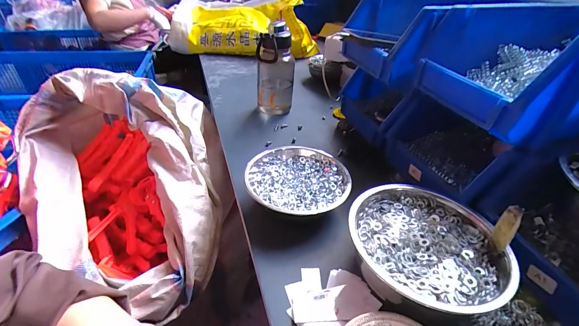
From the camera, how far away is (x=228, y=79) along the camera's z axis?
938 mm

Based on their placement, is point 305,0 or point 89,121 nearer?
point 89,121

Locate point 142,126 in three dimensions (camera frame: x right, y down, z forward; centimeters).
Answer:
(-32.2, -7.9, 62.2)

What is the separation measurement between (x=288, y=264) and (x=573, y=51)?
407 millimetres

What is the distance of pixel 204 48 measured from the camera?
42.39 inches

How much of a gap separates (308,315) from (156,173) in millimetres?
414

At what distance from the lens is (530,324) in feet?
1.061

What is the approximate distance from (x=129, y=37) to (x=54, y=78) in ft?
3.372

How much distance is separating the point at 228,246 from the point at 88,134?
20.47 inches

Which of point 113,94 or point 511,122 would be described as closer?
point 511,122

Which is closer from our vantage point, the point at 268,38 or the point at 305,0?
the point at 268,38

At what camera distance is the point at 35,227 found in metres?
0.518

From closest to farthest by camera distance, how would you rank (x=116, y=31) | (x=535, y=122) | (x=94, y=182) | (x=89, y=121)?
(x=535, y=122)
(x=94, y=182)
(x=89, y=121)
(x=116, y=31)

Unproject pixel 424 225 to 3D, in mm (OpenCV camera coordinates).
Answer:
(180, 83, 379)

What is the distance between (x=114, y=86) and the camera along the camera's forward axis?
60.0cm

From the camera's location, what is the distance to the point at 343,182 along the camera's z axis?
0.465 metres

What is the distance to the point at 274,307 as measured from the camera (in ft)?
1.119

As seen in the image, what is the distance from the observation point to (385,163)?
56.6 cm

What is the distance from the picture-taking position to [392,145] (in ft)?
1.837

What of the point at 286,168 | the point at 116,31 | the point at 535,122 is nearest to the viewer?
the point at 535,122

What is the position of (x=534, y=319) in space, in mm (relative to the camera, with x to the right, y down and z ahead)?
(281, 179, 325)

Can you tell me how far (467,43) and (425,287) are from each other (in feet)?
1.322

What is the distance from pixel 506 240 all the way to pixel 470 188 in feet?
0.306
